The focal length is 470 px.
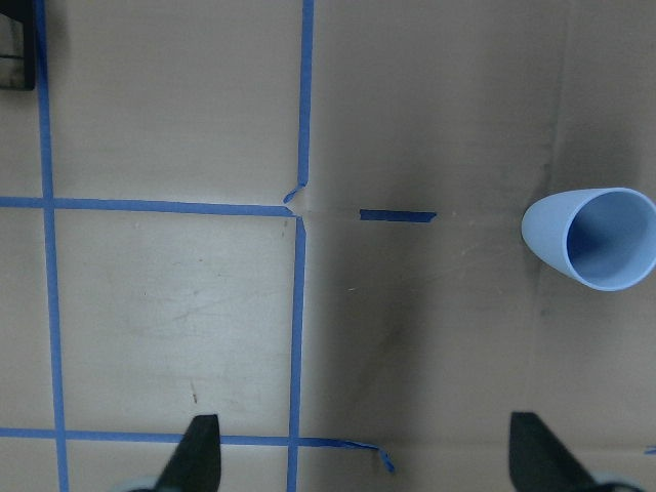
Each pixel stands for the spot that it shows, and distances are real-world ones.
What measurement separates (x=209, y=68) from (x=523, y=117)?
0.294 meters

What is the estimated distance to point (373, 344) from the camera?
1.564 feet

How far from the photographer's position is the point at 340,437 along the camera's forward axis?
1.614ft

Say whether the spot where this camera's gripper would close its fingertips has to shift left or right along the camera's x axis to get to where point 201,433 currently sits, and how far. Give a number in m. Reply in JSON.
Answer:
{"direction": "left", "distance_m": 0.048}

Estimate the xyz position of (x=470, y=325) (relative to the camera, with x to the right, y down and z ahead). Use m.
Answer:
(0.139, 0.080, 0.475)

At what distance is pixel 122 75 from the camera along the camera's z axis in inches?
17.00

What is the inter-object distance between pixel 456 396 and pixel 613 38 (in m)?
0.373

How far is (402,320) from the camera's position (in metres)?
0.473

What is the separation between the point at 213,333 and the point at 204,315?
2.1 cm

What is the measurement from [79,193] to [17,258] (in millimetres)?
90

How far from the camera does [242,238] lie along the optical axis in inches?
18.02

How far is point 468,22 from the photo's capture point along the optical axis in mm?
429

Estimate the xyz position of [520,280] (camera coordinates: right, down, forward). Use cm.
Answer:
(18.5, 3.5, 46.8)

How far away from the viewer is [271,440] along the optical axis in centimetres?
49.1

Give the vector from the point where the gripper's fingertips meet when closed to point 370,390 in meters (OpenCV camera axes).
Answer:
(0.027, 0.089, 0.324)

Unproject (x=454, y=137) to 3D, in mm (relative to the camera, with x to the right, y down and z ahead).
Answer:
(115, -101, 446)

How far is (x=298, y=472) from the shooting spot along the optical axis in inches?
19.58

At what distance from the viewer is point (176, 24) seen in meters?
0.425

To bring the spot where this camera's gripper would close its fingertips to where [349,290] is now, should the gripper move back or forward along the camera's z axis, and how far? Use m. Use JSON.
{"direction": "forward", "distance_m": 0.307}

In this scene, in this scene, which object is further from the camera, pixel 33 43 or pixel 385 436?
pixel 385 436

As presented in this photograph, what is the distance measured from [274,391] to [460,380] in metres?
0.190

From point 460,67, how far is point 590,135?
0.461ft

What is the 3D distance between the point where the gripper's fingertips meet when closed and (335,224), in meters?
0.307

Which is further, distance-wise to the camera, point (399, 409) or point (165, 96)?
point (399, 409)
